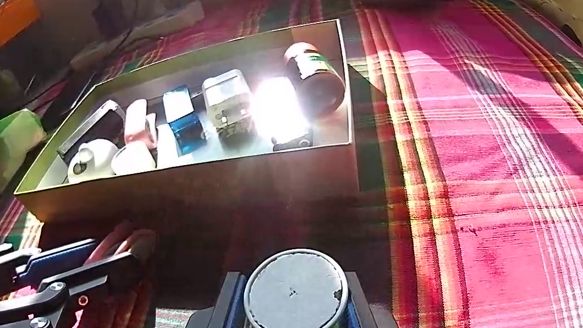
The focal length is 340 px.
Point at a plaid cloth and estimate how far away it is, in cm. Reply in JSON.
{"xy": [523, 218], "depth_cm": 12.8}
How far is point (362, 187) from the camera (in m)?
0.166
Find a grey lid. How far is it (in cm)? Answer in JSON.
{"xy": [297, 293], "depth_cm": 10.4}
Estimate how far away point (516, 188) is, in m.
0.140
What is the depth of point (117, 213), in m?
0.192
